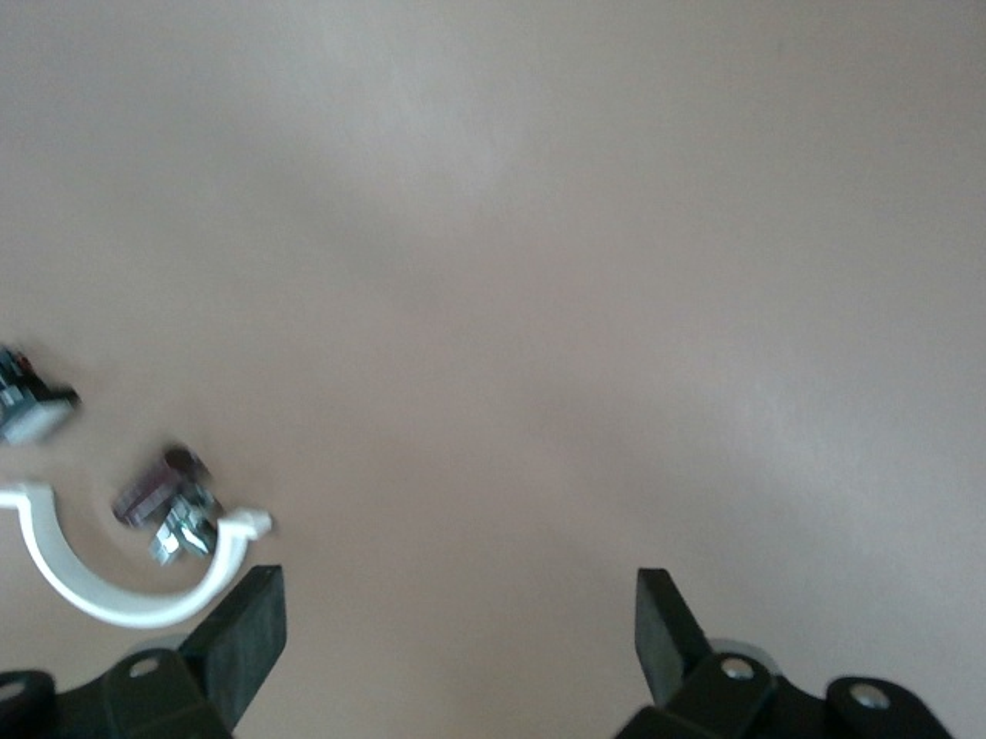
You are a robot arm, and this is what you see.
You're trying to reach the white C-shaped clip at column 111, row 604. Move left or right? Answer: Left
